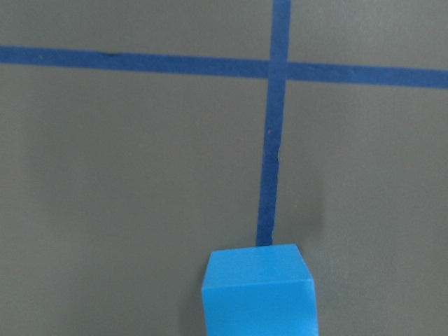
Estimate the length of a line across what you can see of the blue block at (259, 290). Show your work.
Actual size ≈ 4.5 cm
Opposite edges: (201, 290), (314, 290)
Size in pixels = 314 − 201 = 113 px
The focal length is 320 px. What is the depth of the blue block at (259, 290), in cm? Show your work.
Depth = focal length × actual size ÷ size in pixels = 320 × 4.5 ÷ 113 = 12.7 cm
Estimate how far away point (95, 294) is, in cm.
19.4
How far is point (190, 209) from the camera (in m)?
0.186
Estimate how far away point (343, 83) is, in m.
0.176
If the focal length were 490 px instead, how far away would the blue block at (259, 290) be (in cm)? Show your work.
Depth = focal length × actual size ÷ size in pixels = 490 × 4.5 ÷ 113 = 19.5 cm
